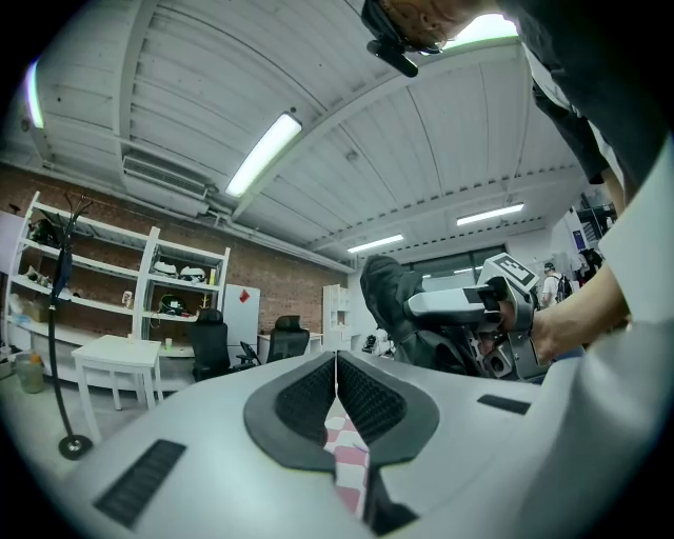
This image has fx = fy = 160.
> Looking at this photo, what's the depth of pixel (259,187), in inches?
71.1 inches
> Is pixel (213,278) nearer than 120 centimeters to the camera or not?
No
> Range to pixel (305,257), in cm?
379.6 centimeters
